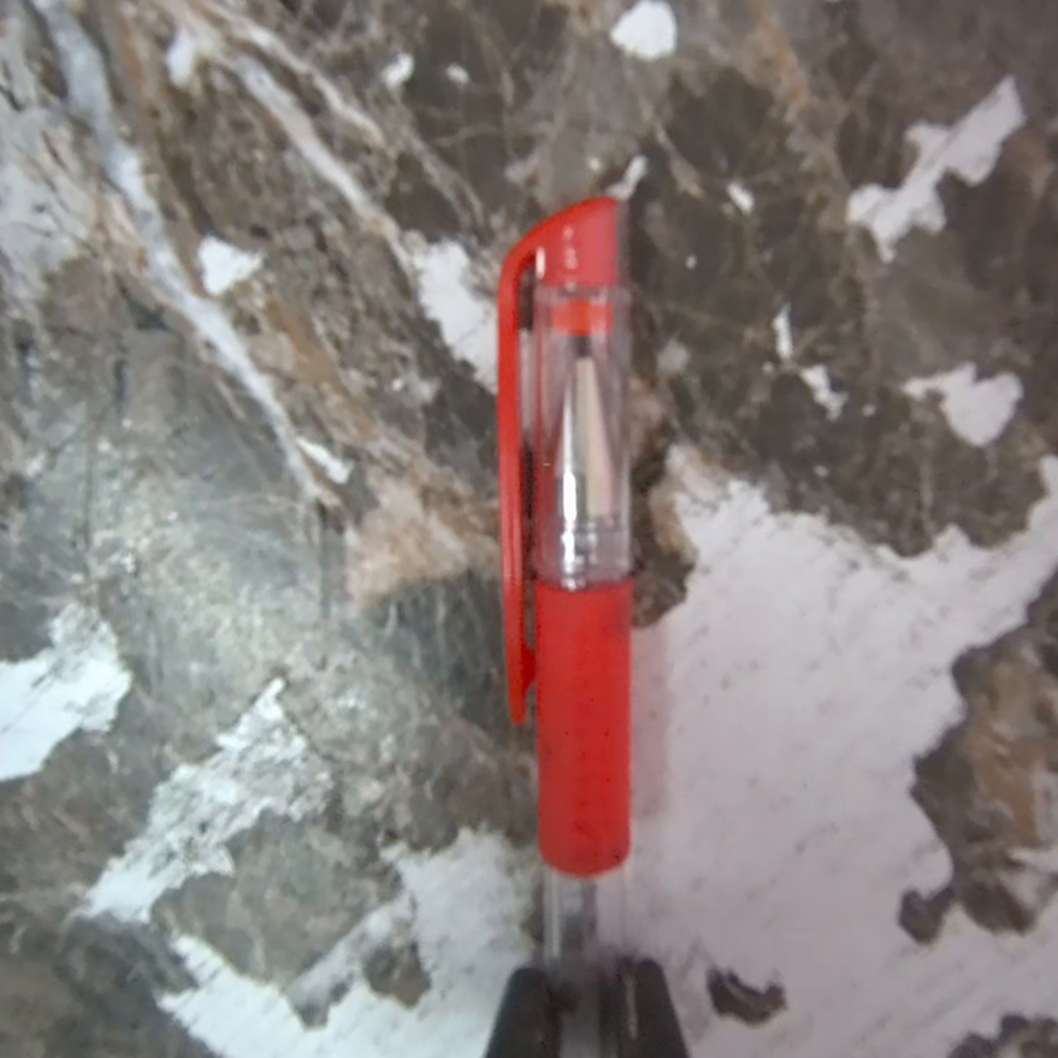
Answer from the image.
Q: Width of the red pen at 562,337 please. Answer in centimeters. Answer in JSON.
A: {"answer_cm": 1.4}
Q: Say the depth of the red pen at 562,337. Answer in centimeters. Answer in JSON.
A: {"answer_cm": 8.5}
